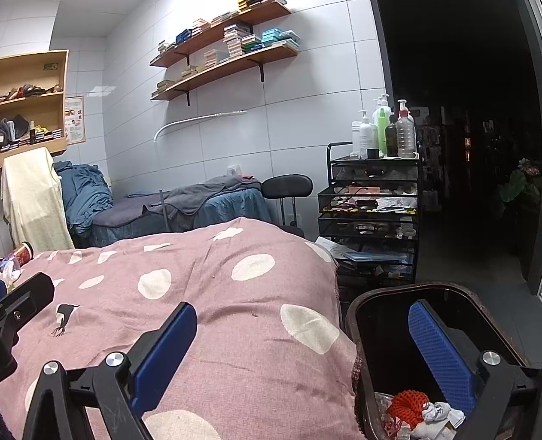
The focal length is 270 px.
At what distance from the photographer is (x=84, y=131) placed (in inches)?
98.03

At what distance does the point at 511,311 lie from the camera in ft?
3.107

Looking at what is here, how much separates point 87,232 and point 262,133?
1.515m

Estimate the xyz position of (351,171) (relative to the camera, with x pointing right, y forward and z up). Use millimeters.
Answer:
(297, 950, 186)

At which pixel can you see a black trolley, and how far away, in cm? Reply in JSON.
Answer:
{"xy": [369, 210], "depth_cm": 77.8}

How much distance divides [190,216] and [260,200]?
47.3cm

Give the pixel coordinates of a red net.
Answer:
(409, 408)

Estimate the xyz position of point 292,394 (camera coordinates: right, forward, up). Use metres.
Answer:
(0.013, 0.178, -0.139)

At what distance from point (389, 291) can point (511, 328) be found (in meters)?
1.203

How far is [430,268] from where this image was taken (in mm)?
1659

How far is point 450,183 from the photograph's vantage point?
2737 millimetres

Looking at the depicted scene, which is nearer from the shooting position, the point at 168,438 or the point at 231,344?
the point at 168,438

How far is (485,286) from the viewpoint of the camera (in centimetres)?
124.5

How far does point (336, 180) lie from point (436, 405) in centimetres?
81.6

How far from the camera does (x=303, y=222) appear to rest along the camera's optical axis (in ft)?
5.255

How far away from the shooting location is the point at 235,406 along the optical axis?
6.26 inches

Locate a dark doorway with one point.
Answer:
(461,125)

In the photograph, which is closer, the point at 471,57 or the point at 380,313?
the point at 380,313

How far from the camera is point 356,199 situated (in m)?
0.829

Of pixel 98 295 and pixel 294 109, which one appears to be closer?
pixel 98 295

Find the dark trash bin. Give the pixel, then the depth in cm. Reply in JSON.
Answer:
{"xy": [384, 296], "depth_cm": 38.0}
